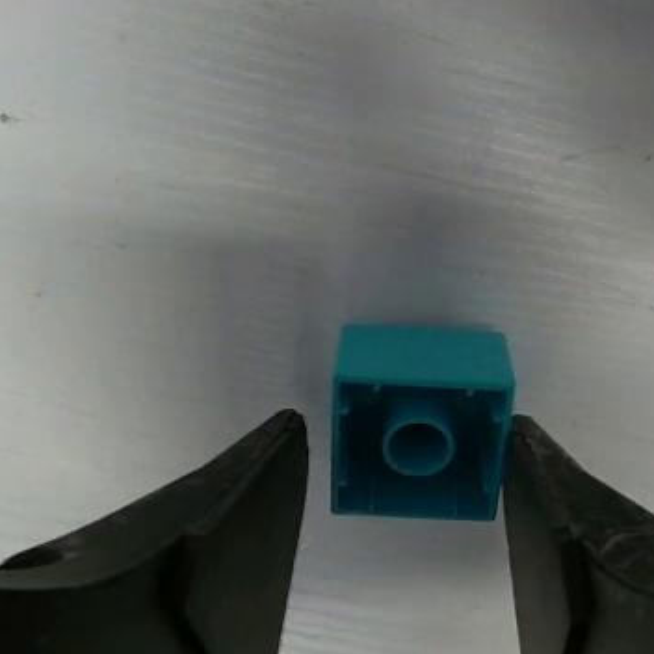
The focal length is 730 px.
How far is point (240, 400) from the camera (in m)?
0.15
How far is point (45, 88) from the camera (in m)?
0.12
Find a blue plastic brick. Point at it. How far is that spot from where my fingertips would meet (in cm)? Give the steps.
Where the fingertips would meet: pixel (402, 431), depth ≈ 14.9 cm
Blue plastic brick: pixel (424, 392), depth ≈ 13.4 cm
Forward = object depth − fingertip depth = 13.4 − 14.9 = -1.5 cm
Right of the fingertips ≈ 0.5 cm
Down from the fingertips ≈ -0.9 cm
Distance = √(forward² + right² + down²) = √((-1.5)² + 0.5² + (-0.9)²) = 1.8 cm
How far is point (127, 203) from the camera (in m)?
0.13
